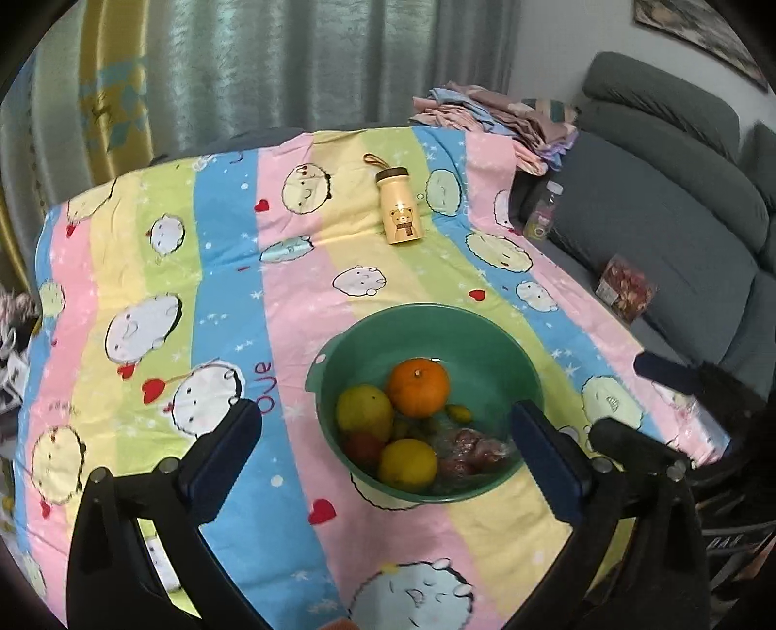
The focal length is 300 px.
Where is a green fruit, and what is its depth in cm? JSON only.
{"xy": [364, 410], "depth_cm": 25.9}
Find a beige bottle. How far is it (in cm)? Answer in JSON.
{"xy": [397, 200], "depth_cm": 50.5}
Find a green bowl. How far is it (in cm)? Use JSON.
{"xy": [491, 372], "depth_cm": 31.8}
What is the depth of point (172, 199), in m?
0.40
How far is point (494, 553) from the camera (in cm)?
19.6
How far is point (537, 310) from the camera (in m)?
0.46
